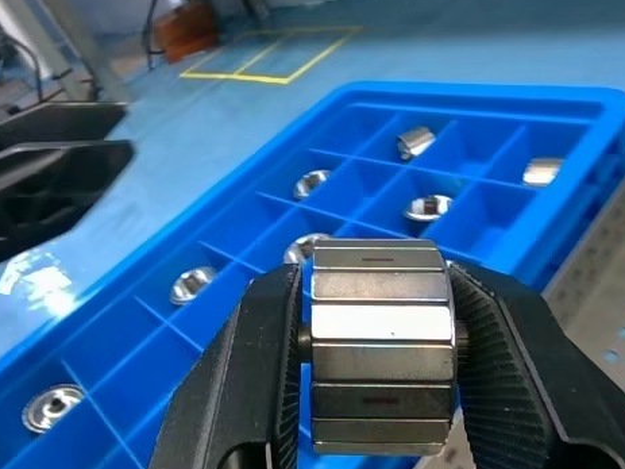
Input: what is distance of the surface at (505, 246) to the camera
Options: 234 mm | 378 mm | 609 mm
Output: 234 mm
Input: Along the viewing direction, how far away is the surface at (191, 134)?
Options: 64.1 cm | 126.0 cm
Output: 64.1 cm
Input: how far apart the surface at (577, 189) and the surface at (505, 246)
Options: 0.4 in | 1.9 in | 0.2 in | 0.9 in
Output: 1.9 in
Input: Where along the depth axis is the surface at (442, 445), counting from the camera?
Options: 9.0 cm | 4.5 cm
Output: 9.0 cm
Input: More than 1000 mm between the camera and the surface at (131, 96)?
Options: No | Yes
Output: No
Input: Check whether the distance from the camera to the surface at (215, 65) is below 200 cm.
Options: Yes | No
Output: Yes
